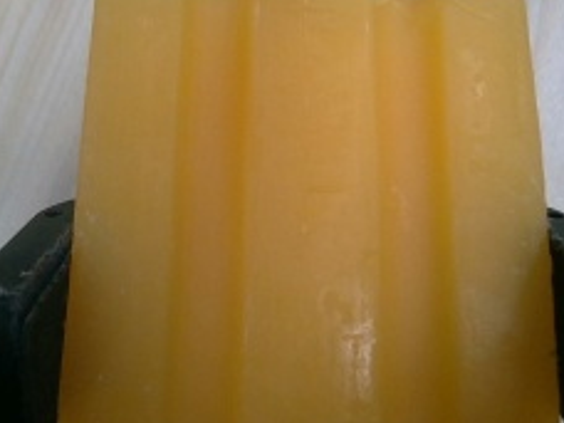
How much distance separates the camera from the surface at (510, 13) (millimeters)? It's 83 millimeters away.
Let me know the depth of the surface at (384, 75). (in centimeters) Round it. Roughly 8 centimeters from the viewpoint.
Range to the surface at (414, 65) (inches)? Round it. 3 inches, roughly.
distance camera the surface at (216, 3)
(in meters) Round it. Roughly 0.08 meters.
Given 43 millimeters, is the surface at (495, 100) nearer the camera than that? No
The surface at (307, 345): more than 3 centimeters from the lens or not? Yes
